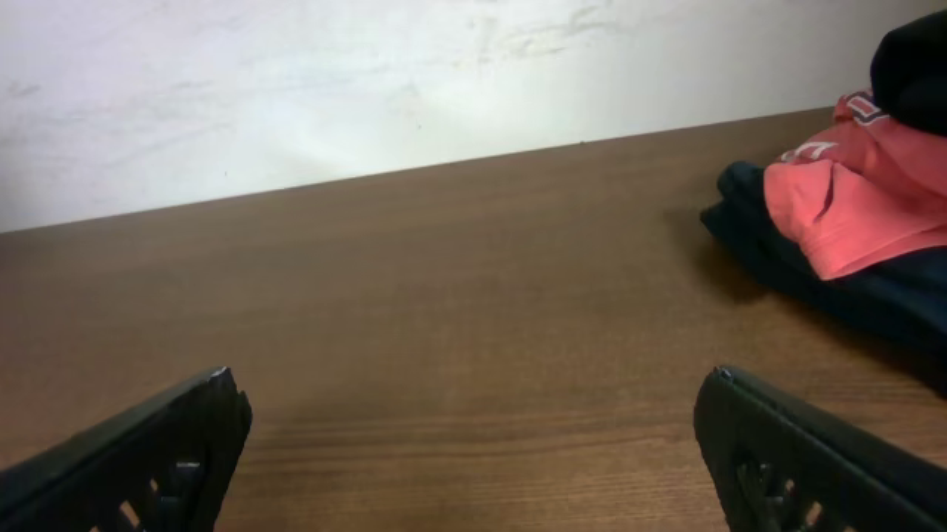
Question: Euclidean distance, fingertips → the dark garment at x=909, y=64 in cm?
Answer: Measured at the fingertips, my distance to the dark garment at x=909, y=64 is 33.1 cm.

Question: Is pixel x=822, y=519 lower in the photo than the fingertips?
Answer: Yes.

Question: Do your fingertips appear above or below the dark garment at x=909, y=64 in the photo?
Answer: In the photo, the fingertips are below the dark garment at x=909, y=64.

